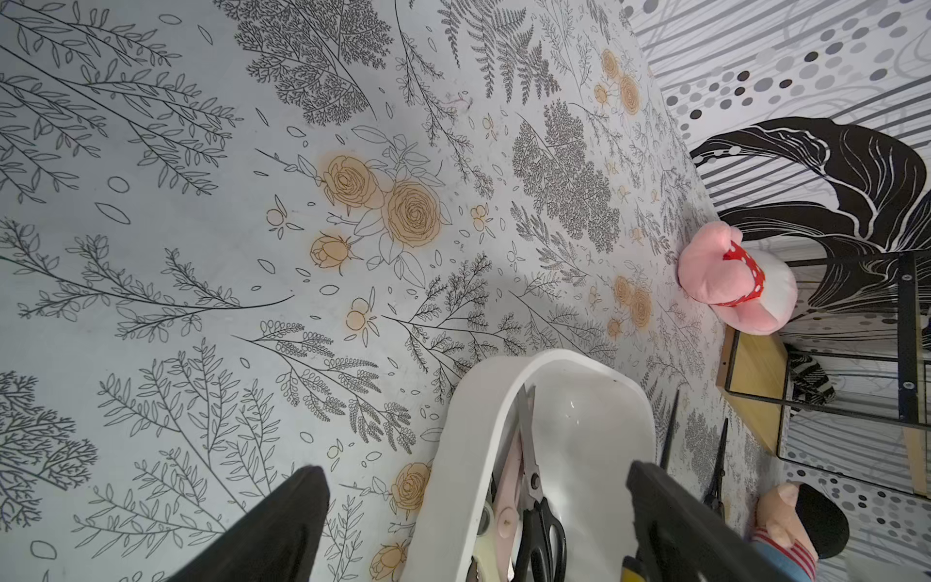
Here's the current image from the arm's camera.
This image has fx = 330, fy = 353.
What 3D move, in the hand's own frame, puts the fingertips on the black scissors seen at (538, 556)?
A: 46 mm left; 167 mm down; 63 mm forward
B: 46 mm right; 167 mm up; 63 mm forward
C: 46 mm left; 167 mm up; 63 mm forward
D: 46 mm right; 167 mm down; 63 mm forward
D: 46 mm right; 167 mm down; 63 mm forward
